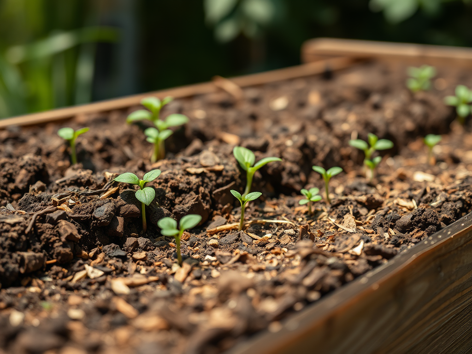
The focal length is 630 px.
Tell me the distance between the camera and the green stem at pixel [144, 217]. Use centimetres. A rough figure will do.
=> Around 50 centimetres.
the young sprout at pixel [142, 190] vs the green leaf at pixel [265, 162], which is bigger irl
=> The young sprout.
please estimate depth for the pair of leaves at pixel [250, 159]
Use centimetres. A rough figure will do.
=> Around 53 centimetres.
